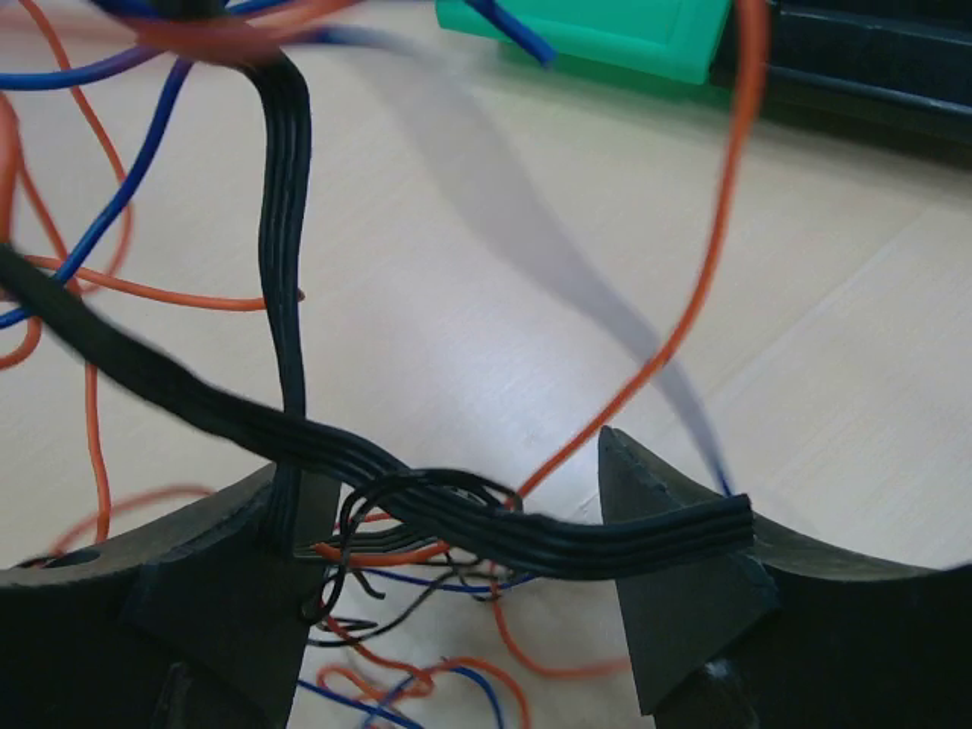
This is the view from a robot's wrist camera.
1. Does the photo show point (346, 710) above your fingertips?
No.
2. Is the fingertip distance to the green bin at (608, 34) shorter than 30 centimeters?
Yes.
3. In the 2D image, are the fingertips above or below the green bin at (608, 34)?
Below.
